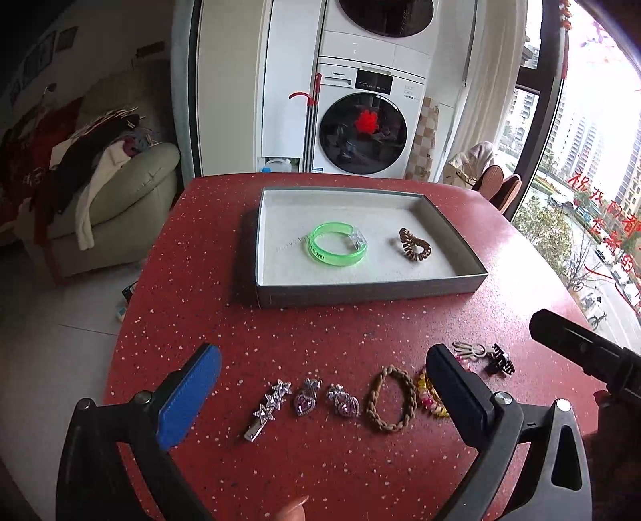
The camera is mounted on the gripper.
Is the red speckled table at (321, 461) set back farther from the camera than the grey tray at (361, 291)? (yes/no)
No
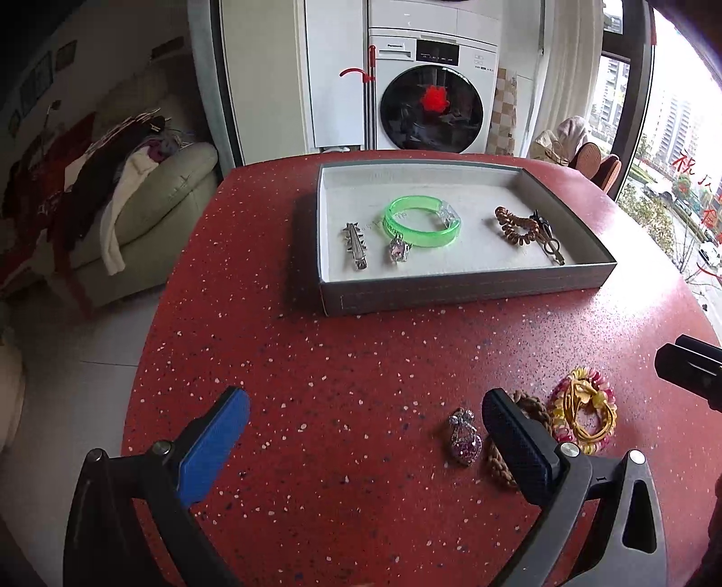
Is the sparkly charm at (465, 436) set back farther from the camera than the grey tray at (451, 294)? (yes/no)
No
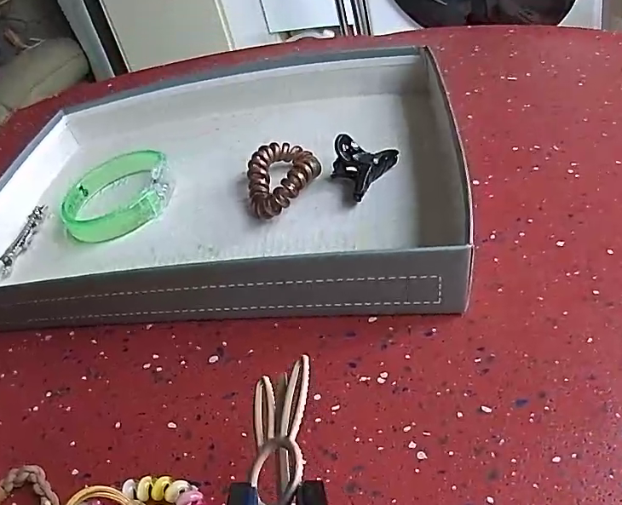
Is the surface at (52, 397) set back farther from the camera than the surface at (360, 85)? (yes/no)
No
